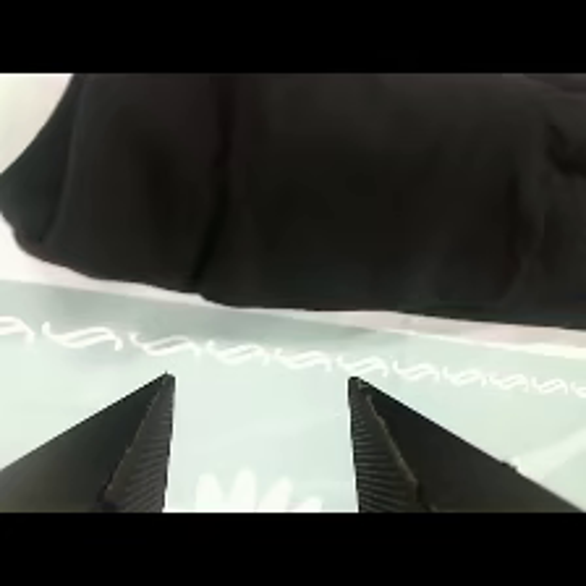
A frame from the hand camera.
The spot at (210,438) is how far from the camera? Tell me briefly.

The depth of the spot at (210,438) is 285 mm.

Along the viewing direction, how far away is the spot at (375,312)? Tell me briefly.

Seen from the camera, the spot at (375,312) lies at a depth of 324 mm.

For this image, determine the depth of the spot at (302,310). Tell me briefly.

The camera sees the spot at (302,310) at a depth of 305 mm.

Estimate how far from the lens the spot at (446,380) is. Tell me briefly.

From the viewpoint of this photo, the spot at (446,380) is 348 mm away.

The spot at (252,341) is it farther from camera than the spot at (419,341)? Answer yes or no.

no

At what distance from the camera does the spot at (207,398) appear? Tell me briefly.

The distance between the lens and the spot at (207,398) is 284 mm.

